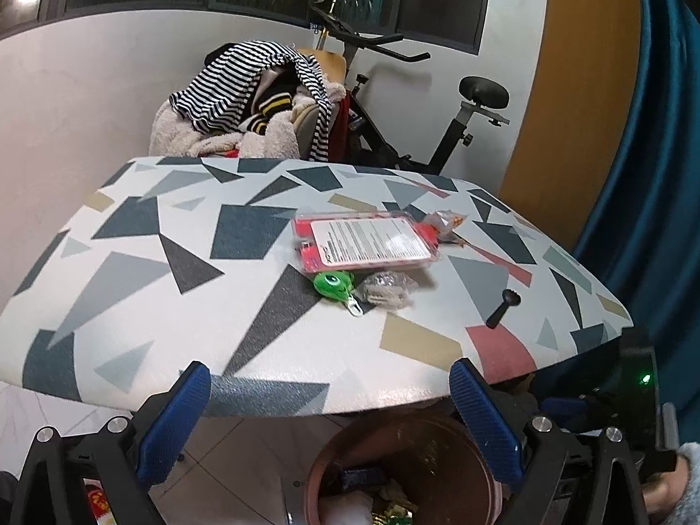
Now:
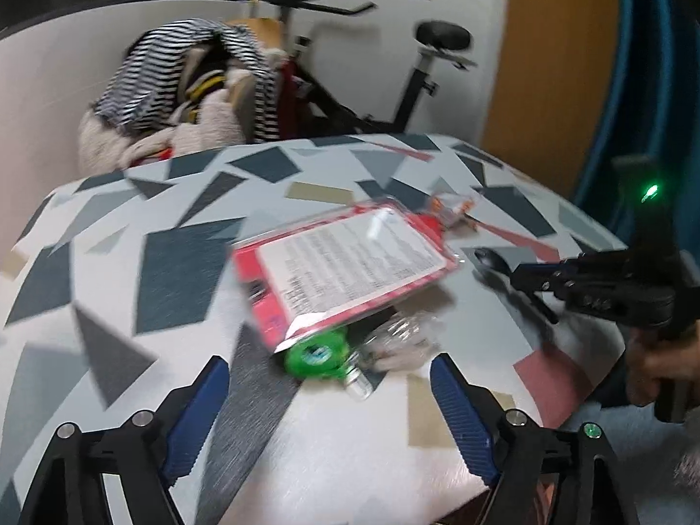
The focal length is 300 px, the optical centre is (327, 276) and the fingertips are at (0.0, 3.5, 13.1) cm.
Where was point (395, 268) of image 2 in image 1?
[394, 251]
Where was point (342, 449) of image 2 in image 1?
[336, 339]
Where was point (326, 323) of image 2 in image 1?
[343, 267]
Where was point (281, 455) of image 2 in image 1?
[296, 335]
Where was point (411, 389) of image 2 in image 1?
[388, 319]
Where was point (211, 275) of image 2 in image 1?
[270, 236]
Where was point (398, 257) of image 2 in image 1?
[399, 245]
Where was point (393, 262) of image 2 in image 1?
[394, 247]
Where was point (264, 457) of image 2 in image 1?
[285, 334]
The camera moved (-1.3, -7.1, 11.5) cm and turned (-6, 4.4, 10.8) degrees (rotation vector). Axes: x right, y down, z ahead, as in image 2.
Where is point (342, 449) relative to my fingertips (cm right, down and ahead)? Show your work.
Match in image 1: (336, 339)
Lens distortion: too large to triangulate
Depth ~ 15.1 cm
Right of the camera ~ 0.8 cm
Down from the camera ~ 9.9 cm
From the fingertips = (right, down, depth) - fingertips = (0.8, 9.9, 15.1) - (0.0, 3.5, 13.1) = (0.8, 6.4, 2.0) cm
Would closing now pinch that exact spot? no
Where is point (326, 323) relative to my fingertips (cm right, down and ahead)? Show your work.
Match in image 1: (343, 267)
Lens distortion: small
Without the rotation = (343, 267) rotated by (6, -4.4, -10.8) degrees = (315, 235)
Parallax in y = 235 - 323 = -88 px
Pixels from centre = 235 - 276 = -41 px
Depth = (focal length * move down - pixels from centre * move ahead) / parallax = (300 * (-7.1) - (-41) * 11.5) / (-88) = (-2130 - (-471.5)) / (-88) = -1658.5 / (-88) = 18.8 cm
Right of the camera = (x - centre x) * depth / focal length = (326 - 327) * 18.8 / 300 = -0.1 cm
Down from the camera = (y - centre y) * depth / focal length = (323 - 276) * 18.8 / 300 = 2.9 cm
From the fingertips = (right, down, depth) - fingertips = (-0.1, 2.9, 18.8) - (0.0, 3.5, 13.1) = (-0.1, -0.6, 5.7) cm
Would closing now pinch that exact spot? no
